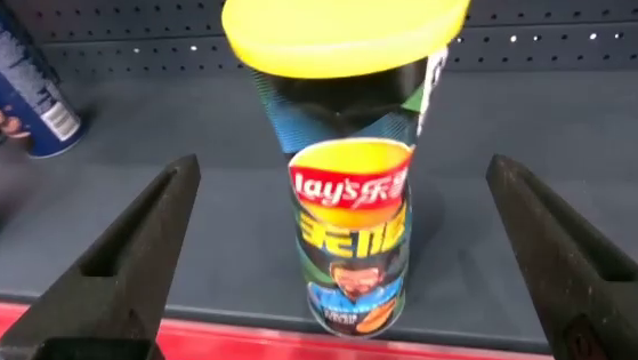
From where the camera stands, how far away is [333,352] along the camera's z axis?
0.228 meters

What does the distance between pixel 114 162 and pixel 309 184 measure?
309mm

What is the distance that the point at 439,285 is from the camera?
252mm

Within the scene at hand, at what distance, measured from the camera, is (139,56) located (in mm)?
449

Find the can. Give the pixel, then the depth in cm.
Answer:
[347, 238], 14.9 cm

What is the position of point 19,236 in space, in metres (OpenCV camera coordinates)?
(-0.251, 0.047, 0.311)

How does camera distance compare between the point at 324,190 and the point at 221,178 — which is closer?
the point at 324,190

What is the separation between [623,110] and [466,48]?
15.6cm

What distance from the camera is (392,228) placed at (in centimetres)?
15.3

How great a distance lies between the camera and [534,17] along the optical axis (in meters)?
0.364

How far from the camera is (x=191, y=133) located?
0.389 metres

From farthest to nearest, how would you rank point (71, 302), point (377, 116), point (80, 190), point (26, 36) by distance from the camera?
1. point (26, 36)
2. point (80, 190)
3. point (377, 116)
4. point (71, 302)

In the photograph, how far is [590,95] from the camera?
14.79 inches

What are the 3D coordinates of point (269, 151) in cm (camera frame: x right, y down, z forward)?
(-4.6, -2.7, 35.9)

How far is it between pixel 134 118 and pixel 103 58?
10.6cm

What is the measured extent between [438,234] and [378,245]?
5.56 inches

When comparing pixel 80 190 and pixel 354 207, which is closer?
pixel 354 207

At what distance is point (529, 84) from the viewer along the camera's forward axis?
396 millimetres
